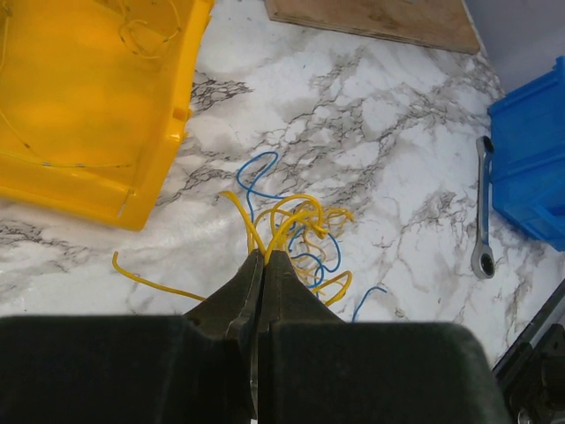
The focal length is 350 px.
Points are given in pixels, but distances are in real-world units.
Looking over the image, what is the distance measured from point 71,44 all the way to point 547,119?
57.1 cm

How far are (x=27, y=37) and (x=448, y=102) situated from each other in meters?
0.504

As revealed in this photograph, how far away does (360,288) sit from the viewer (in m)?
0.330

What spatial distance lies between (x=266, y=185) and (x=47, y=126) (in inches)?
6.38

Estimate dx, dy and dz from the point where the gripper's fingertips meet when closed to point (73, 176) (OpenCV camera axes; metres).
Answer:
(-0.106, -0.040, 0.033)

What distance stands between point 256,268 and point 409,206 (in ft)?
1.062

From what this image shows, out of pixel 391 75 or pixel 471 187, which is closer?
pixel 391 75

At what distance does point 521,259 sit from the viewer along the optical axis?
1.682 feet

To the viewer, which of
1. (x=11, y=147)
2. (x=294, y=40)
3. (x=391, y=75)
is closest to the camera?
(x=11, y=147)

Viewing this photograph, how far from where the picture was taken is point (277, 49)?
351 millimetres

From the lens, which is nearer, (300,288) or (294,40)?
(300,288)

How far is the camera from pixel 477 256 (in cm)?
43.9

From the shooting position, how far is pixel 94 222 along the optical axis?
0.223 meters

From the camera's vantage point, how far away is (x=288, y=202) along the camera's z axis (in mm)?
310

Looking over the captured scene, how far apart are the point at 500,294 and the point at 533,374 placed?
0.104 metres

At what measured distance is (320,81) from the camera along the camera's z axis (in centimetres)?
37.3

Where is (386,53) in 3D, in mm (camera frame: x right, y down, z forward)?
(135, -217, 457)

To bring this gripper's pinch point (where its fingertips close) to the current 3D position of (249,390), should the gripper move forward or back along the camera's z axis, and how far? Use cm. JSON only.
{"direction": "back", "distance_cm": 8.0}

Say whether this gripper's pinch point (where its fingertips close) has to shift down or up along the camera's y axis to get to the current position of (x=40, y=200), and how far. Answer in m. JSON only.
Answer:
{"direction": "up", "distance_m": 0.027}

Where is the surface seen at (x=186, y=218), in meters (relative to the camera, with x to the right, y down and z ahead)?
(-0.073, 0.002, 0.257)

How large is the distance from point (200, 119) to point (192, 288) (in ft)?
0.447

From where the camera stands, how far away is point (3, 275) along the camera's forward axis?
0.630 feet

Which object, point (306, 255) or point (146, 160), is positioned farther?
point (306, 255)

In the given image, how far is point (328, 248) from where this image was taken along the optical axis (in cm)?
32.1

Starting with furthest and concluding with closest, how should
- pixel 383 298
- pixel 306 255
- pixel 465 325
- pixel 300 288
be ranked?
pixel 465 325 > pixel 383 298 > pixel 306 255 > pixel 300 288

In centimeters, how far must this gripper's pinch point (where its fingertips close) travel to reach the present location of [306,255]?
16.0

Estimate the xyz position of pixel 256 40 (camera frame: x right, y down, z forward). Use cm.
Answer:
(-2.8, -17.4, 33.9)
